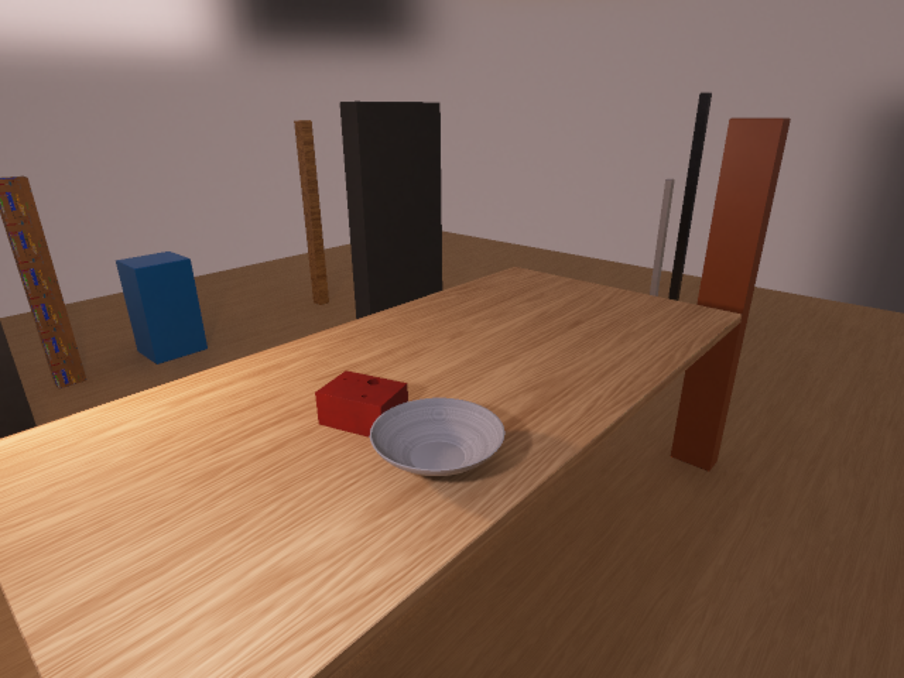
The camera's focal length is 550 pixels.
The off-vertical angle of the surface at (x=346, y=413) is 0 degrees.
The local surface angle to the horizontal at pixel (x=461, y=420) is 38 degrees.
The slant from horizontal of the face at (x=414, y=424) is 36 degrees.
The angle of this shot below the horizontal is 23 degrees.
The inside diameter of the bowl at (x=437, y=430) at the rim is 24.0 cm.
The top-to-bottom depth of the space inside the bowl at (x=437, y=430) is 5.8 cm.
